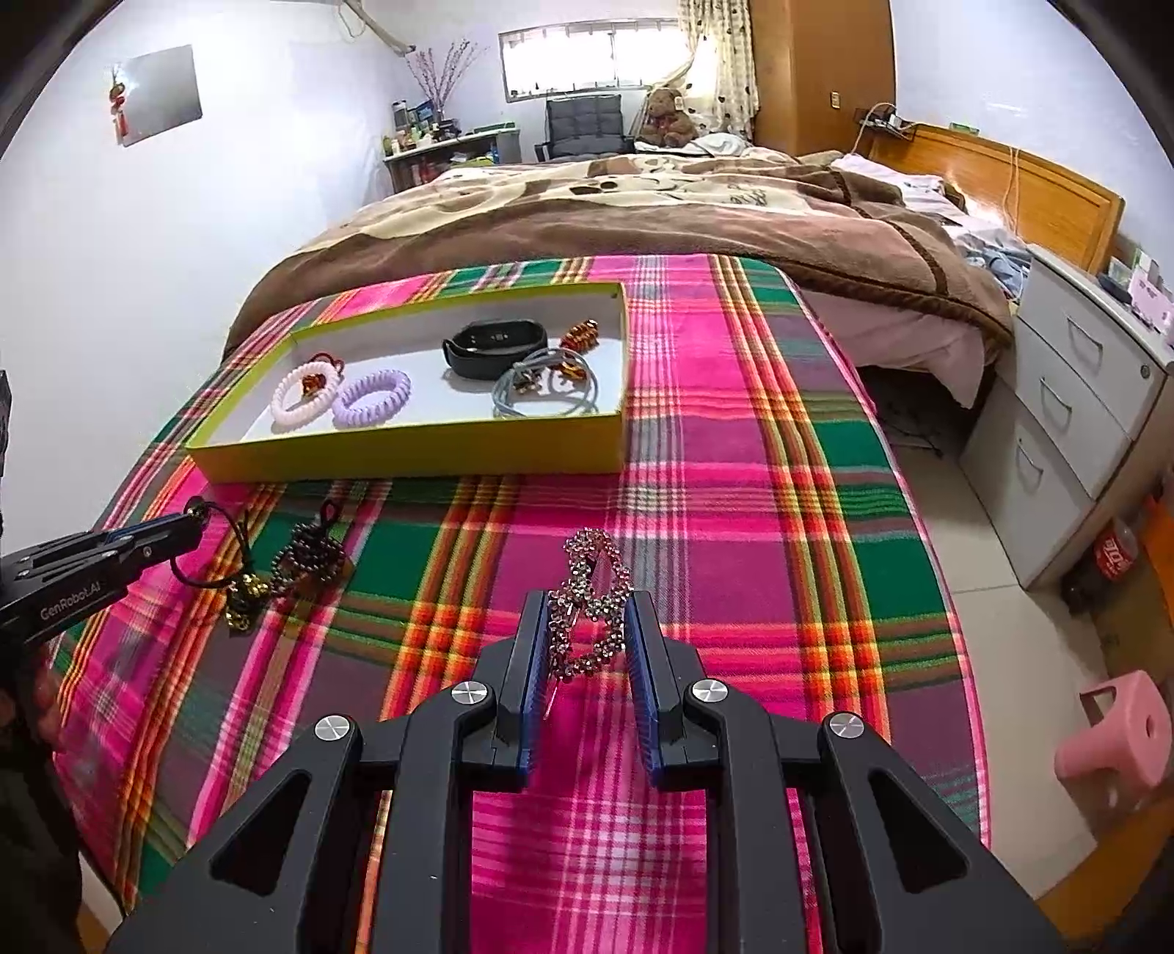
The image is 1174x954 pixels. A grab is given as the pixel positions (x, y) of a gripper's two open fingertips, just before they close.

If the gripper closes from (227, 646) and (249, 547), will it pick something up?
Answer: No

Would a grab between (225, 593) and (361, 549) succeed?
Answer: Yes

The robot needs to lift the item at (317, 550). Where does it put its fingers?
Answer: [[222, 649], [354, 525]]

